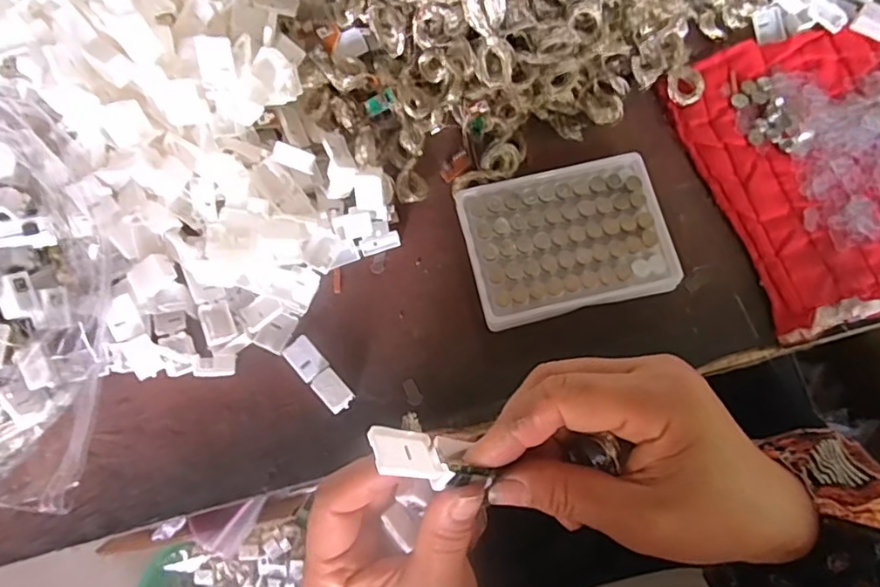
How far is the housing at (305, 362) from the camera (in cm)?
37.5
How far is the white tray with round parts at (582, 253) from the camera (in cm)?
38.6
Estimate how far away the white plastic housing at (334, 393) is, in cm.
36.9
